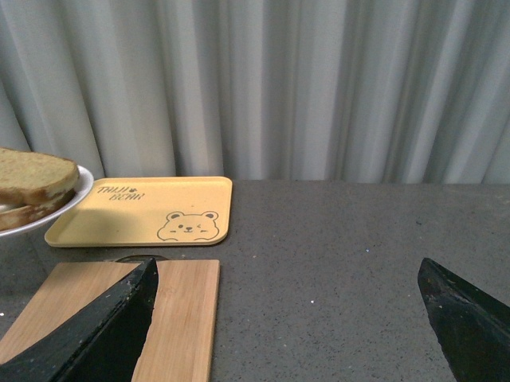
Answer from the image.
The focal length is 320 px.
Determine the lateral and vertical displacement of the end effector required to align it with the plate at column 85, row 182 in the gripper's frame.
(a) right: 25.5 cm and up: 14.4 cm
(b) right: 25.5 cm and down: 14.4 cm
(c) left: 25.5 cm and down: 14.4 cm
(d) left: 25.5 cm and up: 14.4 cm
(c) left: 25.5 cm and down: 14.4 cm
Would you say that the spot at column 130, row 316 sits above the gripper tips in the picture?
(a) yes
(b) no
(b) no
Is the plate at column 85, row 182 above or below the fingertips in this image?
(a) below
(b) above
(b) above
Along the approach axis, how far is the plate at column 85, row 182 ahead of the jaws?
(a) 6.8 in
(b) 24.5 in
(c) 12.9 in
(c) 12.9 in
